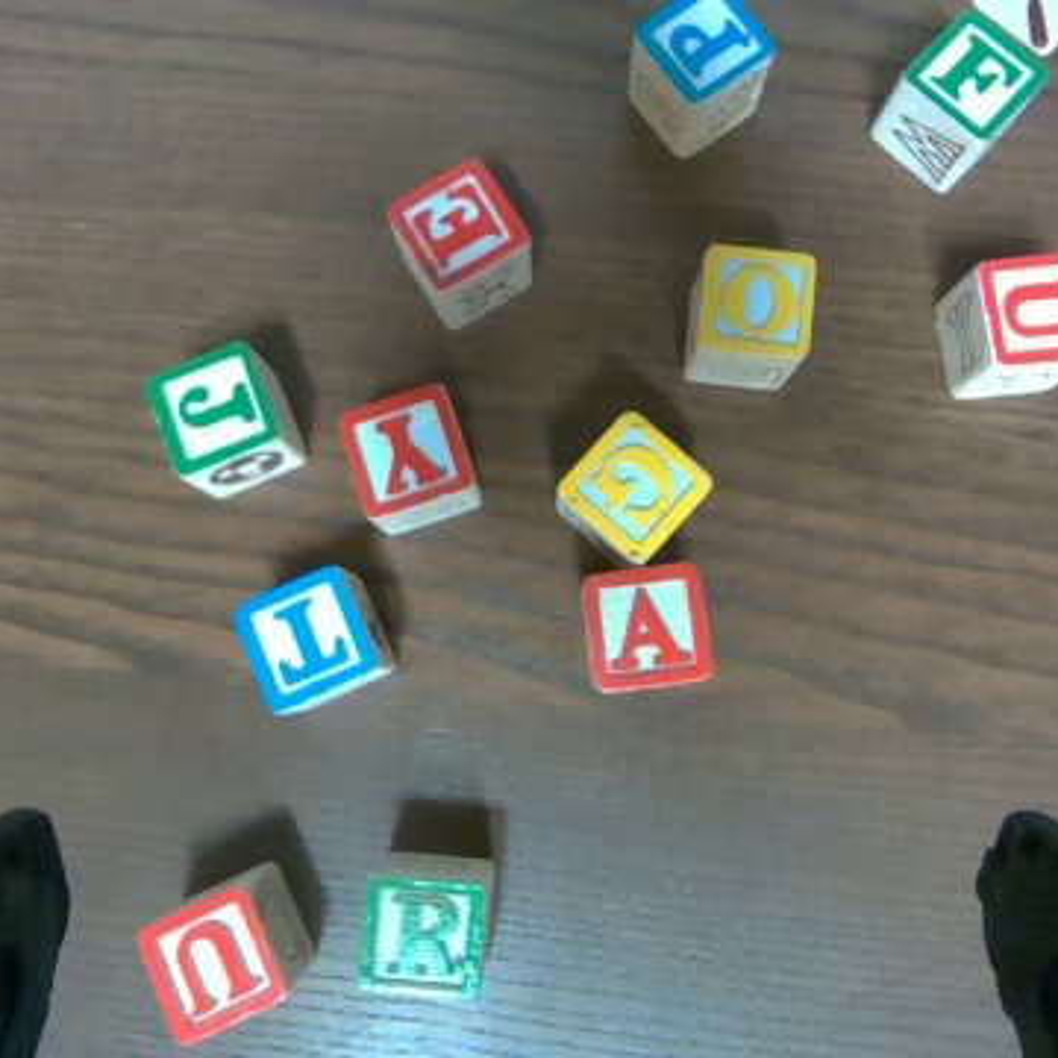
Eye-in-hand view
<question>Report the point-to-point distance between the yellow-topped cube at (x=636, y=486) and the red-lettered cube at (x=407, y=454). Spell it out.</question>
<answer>Six centimetres.</answer>
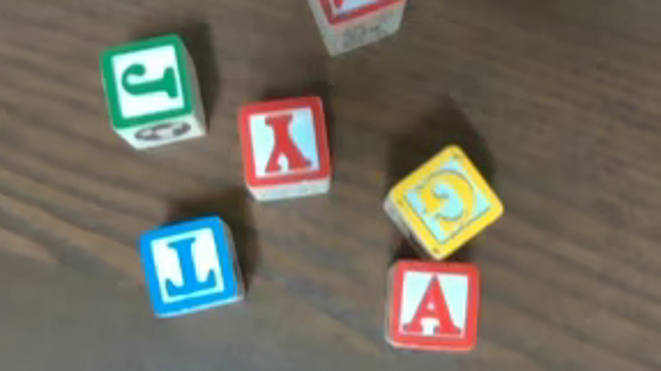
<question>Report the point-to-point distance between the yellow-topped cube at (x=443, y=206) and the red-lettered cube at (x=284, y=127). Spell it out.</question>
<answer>Six centimetres.</answer>
